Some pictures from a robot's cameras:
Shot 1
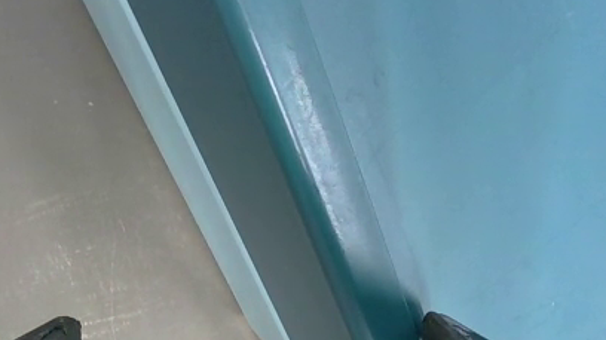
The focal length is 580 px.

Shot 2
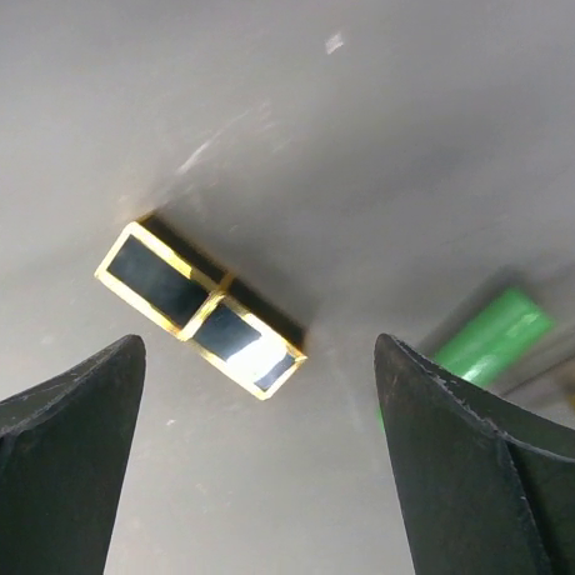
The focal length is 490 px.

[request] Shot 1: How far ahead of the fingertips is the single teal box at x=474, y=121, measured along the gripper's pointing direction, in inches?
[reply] 1.2 inches.
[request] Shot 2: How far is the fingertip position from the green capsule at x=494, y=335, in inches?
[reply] 3.2 inches.
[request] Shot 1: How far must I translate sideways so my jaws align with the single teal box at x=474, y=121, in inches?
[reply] 2.1 inches to the right.
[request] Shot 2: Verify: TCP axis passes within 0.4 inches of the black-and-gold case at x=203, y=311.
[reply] No.
